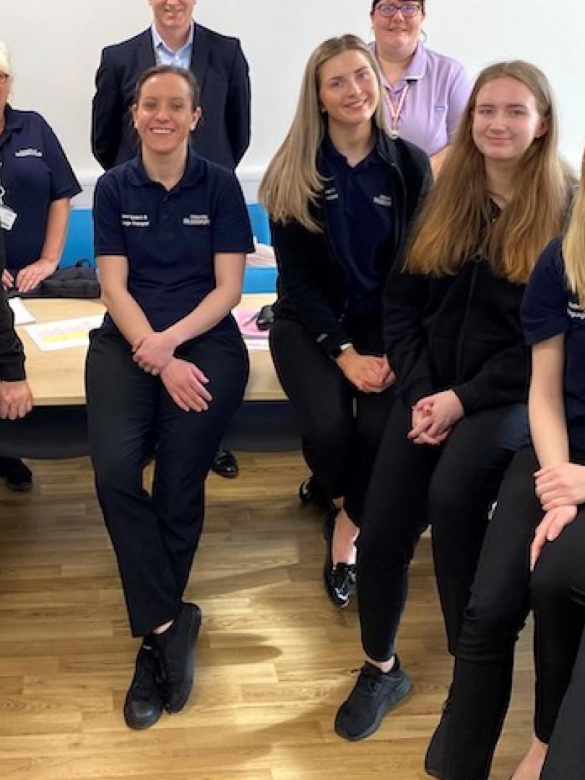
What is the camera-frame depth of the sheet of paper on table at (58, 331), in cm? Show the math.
Opposite edges: (25, 331), (102, 320)
Real size parallel to the image plane ≈ 22.7 cm
Size in pixels = √((102 − 25)² + (331 − 320)²) = 78 px
Focal length ≈ 1070 px
Distance = focal length × real size / size in pixels = 1070 × 22.7 / 78 = 311.4 cm
